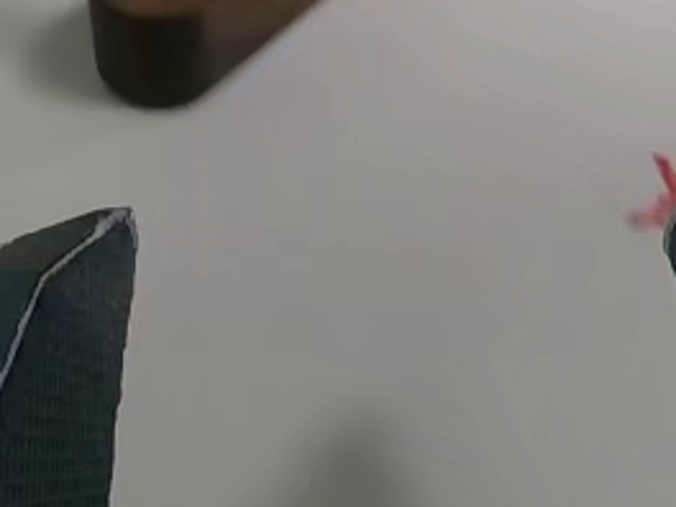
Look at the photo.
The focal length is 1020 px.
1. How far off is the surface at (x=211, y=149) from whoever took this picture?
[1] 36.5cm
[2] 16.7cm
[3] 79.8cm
2
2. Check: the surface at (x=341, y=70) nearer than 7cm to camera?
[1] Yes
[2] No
2
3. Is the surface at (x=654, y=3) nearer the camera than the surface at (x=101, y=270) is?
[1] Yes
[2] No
2
